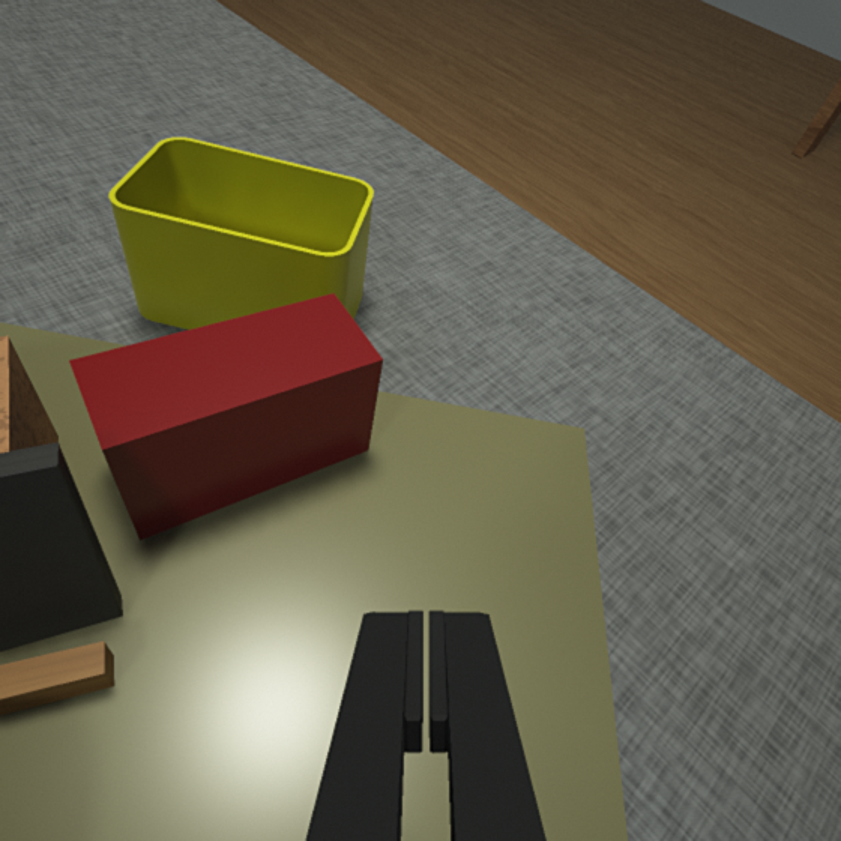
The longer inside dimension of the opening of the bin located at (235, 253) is 10.0 centimeters.
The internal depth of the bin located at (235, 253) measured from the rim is 5.9 centimeters.
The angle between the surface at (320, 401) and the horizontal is 90 deg.
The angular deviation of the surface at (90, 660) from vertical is 90 deg.
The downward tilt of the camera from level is 50 deg.
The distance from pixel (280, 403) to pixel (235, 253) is 8.6 centimeters.
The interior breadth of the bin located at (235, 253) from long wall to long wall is 6.1 centimeters.
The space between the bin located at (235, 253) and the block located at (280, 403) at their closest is 2.0 centimeters.
